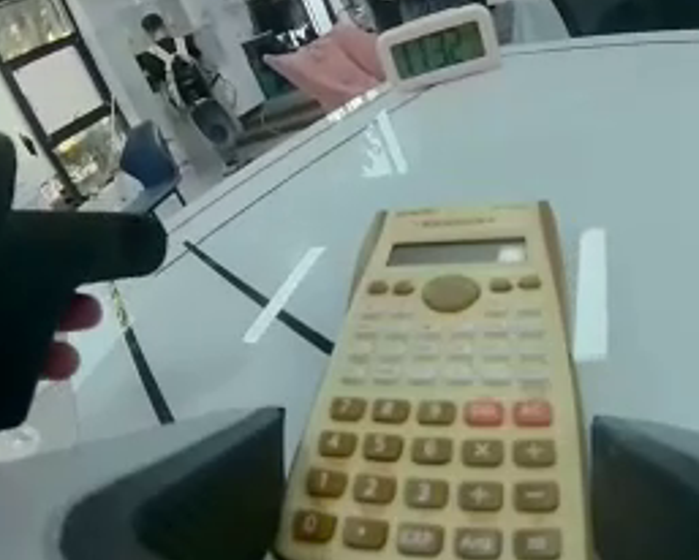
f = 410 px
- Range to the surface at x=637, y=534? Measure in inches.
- 2.4 inches from the camera.
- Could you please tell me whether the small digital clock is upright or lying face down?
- The small digital clock is upright.
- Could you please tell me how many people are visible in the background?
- There is one person visible in the background.
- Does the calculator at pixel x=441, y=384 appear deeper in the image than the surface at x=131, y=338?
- nope
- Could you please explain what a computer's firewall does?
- A firewall monitors network traffic and blocks connections that its rules do not allow.
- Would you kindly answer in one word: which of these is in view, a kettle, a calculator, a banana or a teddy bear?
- Calculator
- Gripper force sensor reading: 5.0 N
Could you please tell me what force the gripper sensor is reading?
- The gripper force sensor is reading 5.0 N.
